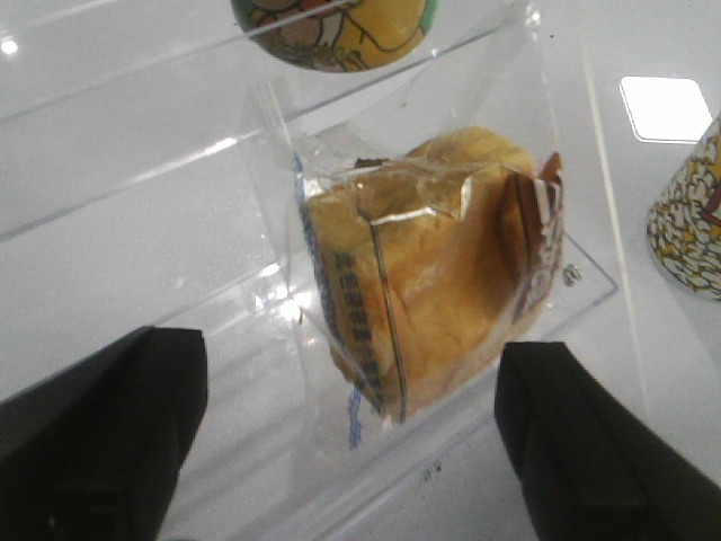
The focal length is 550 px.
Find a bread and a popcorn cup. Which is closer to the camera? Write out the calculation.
Bread: pixel (436, 242), depth ≈ 15.6 cm
Popcorn cup: pixel (684, 219), depth ≈ 33.5 cm
Comparison: 15.6 < 33.5
Closer: bread
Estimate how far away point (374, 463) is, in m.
0.292
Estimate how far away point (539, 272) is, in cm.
17.7
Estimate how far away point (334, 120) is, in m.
0.420
